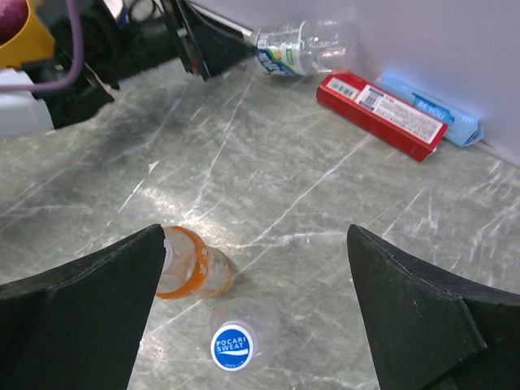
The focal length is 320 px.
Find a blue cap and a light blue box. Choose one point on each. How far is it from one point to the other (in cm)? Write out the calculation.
Blue cap: at (231, 343), depth ~ 21.6 cm
Light blue box: at (465, 132), depth ~ 45.4 cm
Difference across the image ~ 36.2 cm
Depth difference = 45.4 - 21.6 = 23.8 cm
Total distance = sqrt(difference across the image**2 + depth difference**2) = sqrt(36.2**2 + 23.8**2) = 43.3 cm
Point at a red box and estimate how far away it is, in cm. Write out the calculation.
Pixel: (382, 114)
Edges: (322, 82), (437, 145)
Size in the image = sqrt((437 - 322)**2 + (145 - 82)**2) = 131 px
Actual size ~ 18.6 cm
Depth = focal length * actual size / size in the image = 320 * 18.6 / 131 = 45.4 cm
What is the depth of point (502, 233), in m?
0.43
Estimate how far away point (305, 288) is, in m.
0.43
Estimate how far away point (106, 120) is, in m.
0.52
